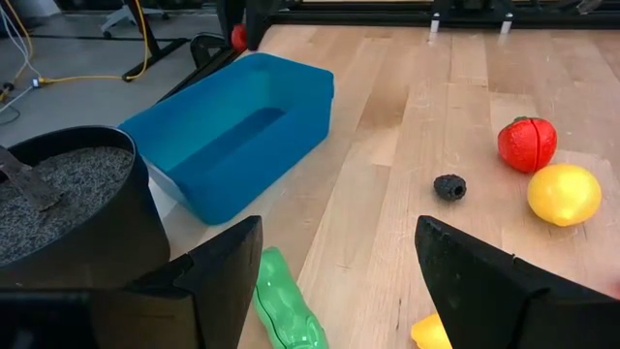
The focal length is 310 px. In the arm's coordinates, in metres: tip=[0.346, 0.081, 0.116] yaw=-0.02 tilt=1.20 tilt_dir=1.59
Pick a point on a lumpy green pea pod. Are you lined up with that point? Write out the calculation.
Lumpy green pea pod: pixel (289, 320)
Going straight down, the gripper lands: below the picture
Offset right in the picture ~ -0.033 m
Offset up in the picture ~ 0.011 m
Picture right, in the arm's axes = (cos(yaw), sin(yaw)) = (cos(-0.02), sin(-0.02)) = (1.000, -0.020)
Picture up, in the arm's axes = (-sin(yaw), cos(yaw)) = (0.020, 1.000)
Move = offset right * picture right + offset up * picture up = -0.033 * (1.000, -0.020) + 0.011 * (0.020, 1.000) = (-0.033, 0.012) m
Goal = tip + move = (0.346, 0.081) + (-0.033, 0.012) = (0.313, 0.093) m
Distance to move = sqrt((-0.033)**2 + 0.012**2) = 0.035 m
Lined up (within 0.02 m)? 0.035 >= 0.02, so no
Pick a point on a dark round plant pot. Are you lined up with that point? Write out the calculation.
Dark round plant pot: pixel (114, 247)
Going straight down, the gripper lands: below the picture
Offset right in the picture ~ -0.136 m
Offset up in the picture ~ 0.042 m
Picture right, in the arm's axes = (cos(yaw), sin(yaw)) = (cos(-0.02), sin(-0.02)) = (1.000, -0.020)
Picture up, in the arm's axes = (-sin(yaw), cos(yaw)) = (0.020, 1.000)
Move = offset right * picture right + offset up * picture up = -0.136 * (1.000, -0.020) + 0.042 * (0.020, 1.000) = (-0.135, 0.045) m
Goal = tip + move = (0.346, 0.081) + (-0.135, 0.045) = (0.211, 0.126) m
Distance to move = sqrt((-0.135)**2 + 0.045**2) = 0.142 m
Lined up (within 0.02 m)? 0.142 >= 0.02, so no
